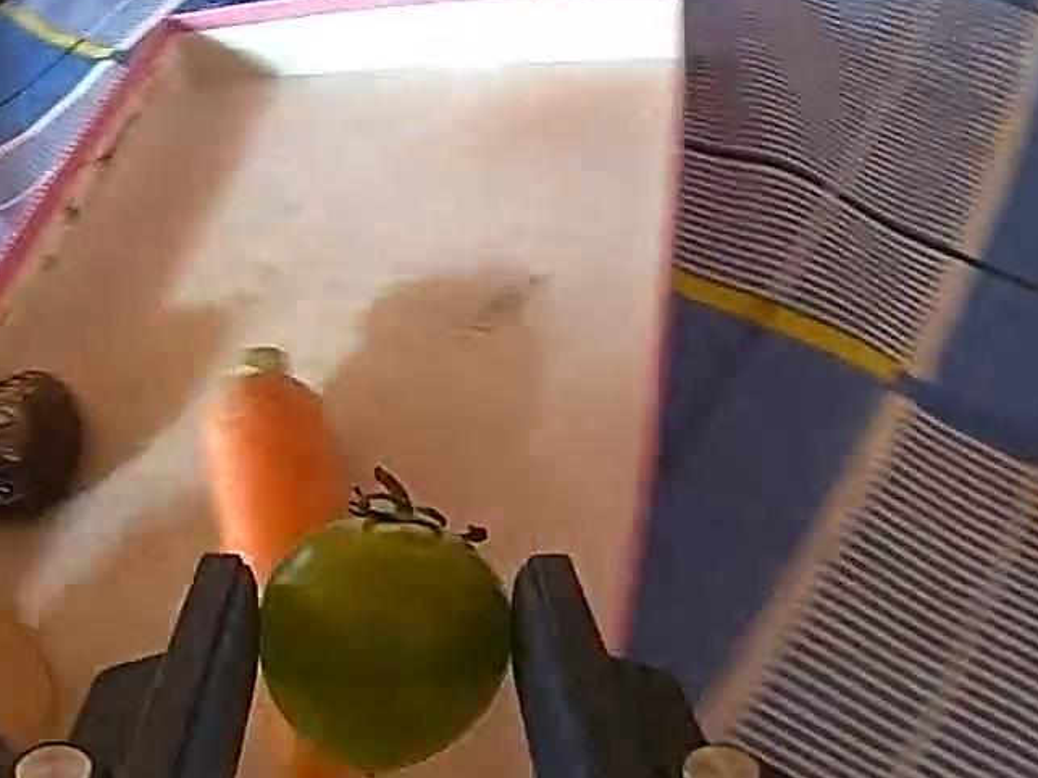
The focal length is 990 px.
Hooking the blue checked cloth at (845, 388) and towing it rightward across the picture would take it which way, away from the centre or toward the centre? Away from the centre.
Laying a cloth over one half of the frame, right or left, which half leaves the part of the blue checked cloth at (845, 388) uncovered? Left.
